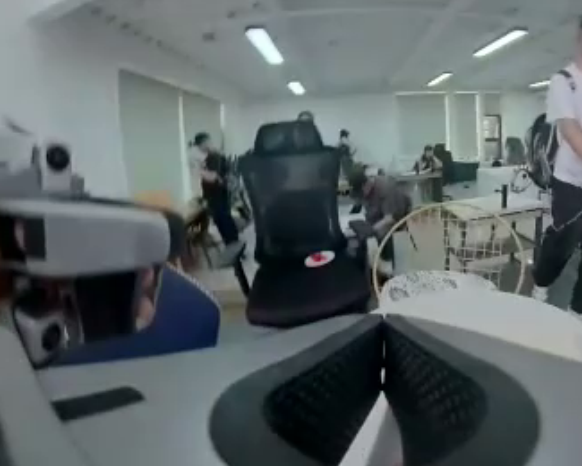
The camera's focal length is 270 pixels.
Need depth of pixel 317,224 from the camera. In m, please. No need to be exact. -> 1.44
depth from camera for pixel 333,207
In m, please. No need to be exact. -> 1.41
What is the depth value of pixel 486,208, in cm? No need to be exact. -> 155
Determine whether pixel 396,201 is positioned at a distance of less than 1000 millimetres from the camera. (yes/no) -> no
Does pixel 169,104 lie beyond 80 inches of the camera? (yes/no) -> yes
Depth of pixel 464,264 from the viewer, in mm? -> 1615
